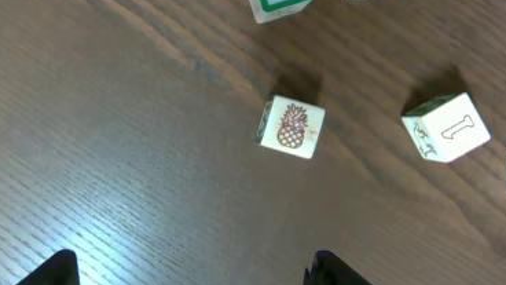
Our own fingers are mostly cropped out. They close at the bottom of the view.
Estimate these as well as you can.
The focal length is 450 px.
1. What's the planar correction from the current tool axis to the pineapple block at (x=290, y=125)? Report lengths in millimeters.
It's 58 millimeters right and 41 millimeters down in the gripper's frame.
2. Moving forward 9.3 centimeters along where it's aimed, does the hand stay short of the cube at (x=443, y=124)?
yes
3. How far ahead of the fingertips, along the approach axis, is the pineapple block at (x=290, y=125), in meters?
Looks like 0.154 meters.
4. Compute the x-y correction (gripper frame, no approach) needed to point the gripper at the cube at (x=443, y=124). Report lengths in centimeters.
The in-plane displacement from the gripper axis to the cube at (x=443, y=124) amounts to 14.4 centimeters right and 4.0 centimeters down.
